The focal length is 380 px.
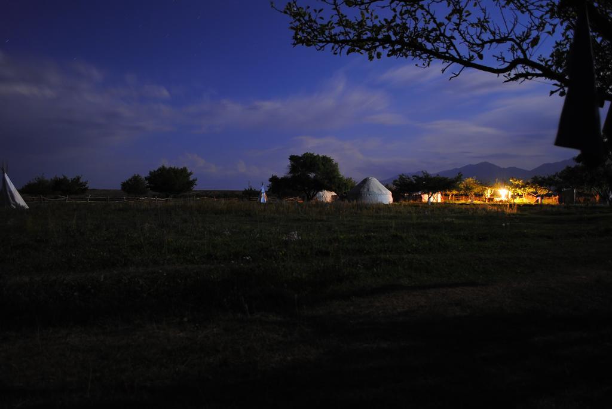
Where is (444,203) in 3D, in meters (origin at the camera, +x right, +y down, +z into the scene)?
(13.42, -0.12, 36.53)

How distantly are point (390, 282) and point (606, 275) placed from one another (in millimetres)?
3975

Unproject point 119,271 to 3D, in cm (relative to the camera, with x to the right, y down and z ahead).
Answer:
(-302, 109, 609)

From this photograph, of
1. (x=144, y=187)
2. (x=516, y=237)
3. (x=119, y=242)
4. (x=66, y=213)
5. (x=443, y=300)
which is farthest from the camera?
(x=144, y=187)

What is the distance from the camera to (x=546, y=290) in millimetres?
5676

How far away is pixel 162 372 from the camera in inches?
125

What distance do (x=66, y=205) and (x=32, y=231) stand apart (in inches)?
503

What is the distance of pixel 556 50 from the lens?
542 cm

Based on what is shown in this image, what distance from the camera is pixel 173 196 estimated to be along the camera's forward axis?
164 feet

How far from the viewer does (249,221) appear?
14.1 m

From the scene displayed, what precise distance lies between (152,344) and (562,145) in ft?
13.0

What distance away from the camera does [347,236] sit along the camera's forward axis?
33.0ft

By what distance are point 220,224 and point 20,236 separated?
5.25m

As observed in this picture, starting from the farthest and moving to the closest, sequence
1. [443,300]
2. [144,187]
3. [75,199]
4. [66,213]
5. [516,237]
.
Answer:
[144,187] → [75,199] → [66,213] → [516,237] → [443,300]

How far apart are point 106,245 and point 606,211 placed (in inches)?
953

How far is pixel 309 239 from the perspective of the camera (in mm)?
9203

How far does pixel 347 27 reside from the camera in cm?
508

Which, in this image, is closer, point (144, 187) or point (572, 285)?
point (572, 285)

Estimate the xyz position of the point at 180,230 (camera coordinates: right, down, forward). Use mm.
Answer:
(-3431, 721, 10320)

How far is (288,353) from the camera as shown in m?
3.54

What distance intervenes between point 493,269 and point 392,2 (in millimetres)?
5068

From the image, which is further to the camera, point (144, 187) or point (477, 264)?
point (144, 187)

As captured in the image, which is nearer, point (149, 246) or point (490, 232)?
point (149, 246)
